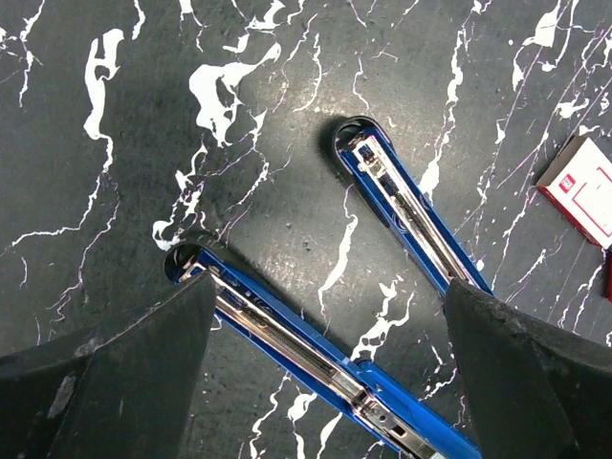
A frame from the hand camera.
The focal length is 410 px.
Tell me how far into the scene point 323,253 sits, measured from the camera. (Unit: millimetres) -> approximately 241 mm
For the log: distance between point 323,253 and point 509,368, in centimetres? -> approximately 15.5 cm
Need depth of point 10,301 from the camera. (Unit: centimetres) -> approximately 22.3 cm
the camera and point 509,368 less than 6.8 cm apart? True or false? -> false
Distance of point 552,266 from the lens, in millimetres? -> approximately 268 mm
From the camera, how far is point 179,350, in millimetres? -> approximately 120 mm
